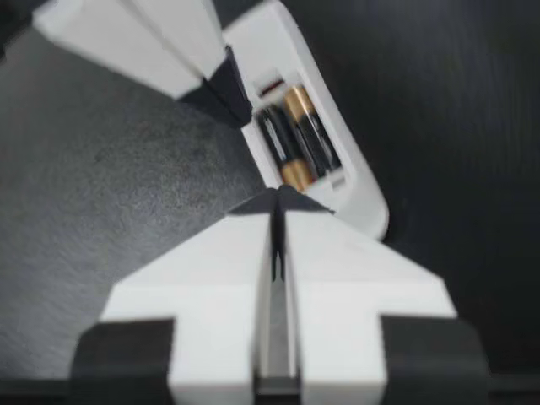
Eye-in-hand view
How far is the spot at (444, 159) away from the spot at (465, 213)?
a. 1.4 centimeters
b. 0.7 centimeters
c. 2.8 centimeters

c. 2.8 centimeters

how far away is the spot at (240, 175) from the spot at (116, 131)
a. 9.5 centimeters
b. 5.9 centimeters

a. 9.5 centimeters

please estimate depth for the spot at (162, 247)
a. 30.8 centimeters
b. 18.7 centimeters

a. 30.8 centimeters

